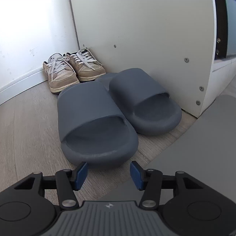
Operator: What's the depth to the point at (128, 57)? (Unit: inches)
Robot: 13.2 in
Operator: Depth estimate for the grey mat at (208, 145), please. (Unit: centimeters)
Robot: 18.7 cm
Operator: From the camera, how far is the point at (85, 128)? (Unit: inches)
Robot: 7.1 in
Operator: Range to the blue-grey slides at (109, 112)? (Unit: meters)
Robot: 0.176 m
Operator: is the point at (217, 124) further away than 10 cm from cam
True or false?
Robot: true
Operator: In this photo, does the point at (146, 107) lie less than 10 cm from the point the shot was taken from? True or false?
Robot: false
